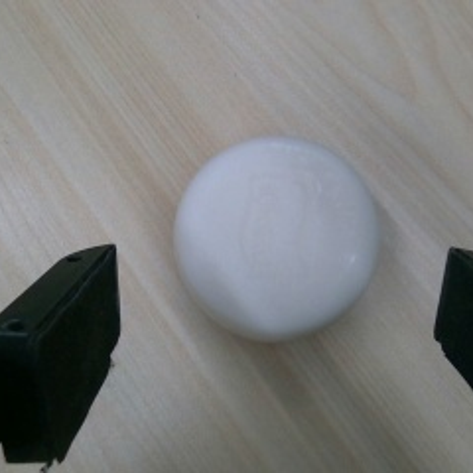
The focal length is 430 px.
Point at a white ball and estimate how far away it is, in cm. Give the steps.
Pixel: (274, 235)
Endpoints: (174, 239), (377, 239)
Apparent size = 377 - 174 = 203 px
Actual size ≈ 6.3 cm
Depth = focal length · actual size / apparent size = 430 · 6.3 / 203 = 13.3 cm
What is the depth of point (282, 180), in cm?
13.3
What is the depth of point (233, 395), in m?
0.160
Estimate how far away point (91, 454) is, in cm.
15.7
